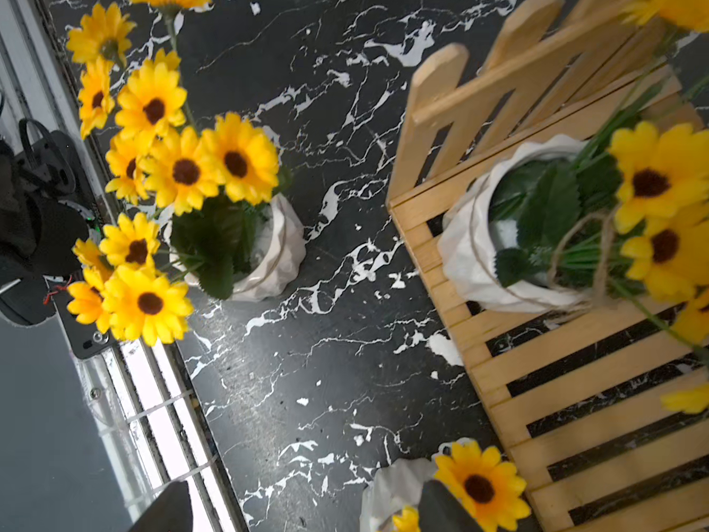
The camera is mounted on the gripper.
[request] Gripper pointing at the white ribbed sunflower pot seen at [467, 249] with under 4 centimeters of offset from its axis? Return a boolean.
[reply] false
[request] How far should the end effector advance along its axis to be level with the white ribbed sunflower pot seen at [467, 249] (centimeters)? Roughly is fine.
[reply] 13
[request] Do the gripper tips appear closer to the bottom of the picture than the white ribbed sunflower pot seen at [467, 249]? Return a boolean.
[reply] true
